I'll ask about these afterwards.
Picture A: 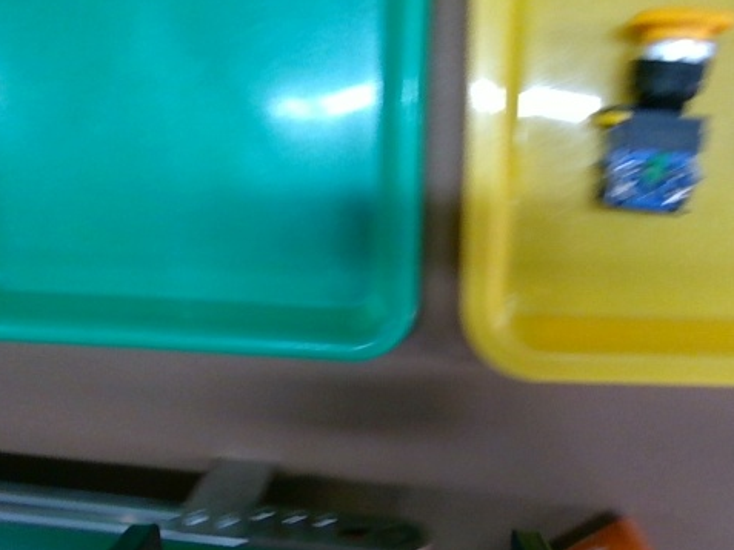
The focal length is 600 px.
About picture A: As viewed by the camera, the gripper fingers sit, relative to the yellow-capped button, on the left.
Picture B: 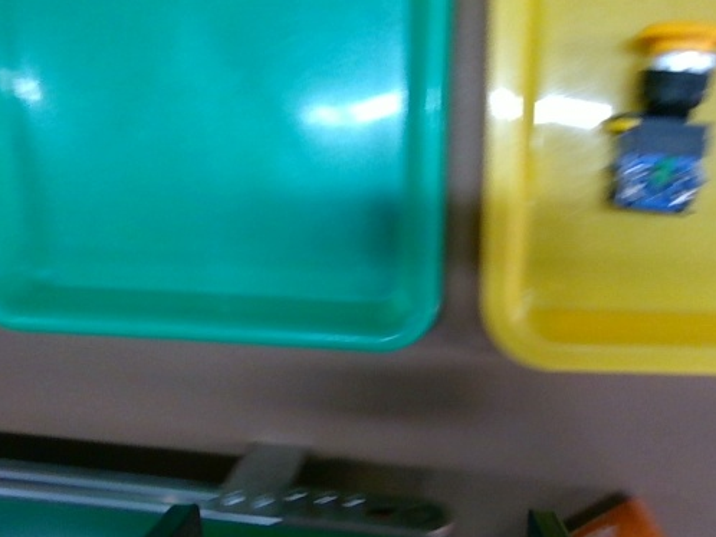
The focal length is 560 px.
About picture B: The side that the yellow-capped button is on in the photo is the right.
